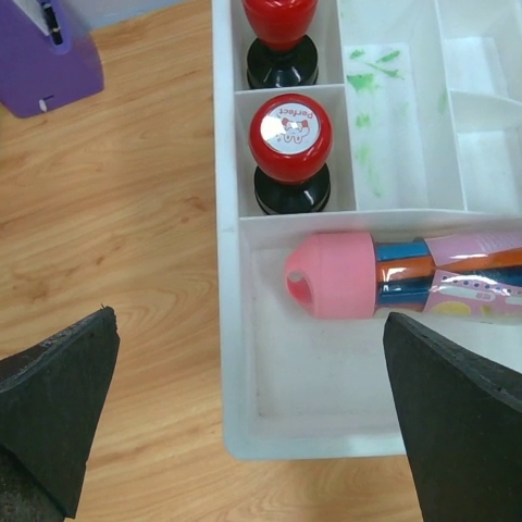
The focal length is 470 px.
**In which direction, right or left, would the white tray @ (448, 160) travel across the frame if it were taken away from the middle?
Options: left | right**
right

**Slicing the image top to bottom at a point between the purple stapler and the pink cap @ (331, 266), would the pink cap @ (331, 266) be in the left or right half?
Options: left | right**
right

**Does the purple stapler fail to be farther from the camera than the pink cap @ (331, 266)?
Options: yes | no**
no

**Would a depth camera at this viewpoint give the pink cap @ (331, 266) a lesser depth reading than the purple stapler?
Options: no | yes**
yes

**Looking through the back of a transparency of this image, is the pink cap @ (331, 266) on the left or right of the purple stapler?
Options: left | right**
left

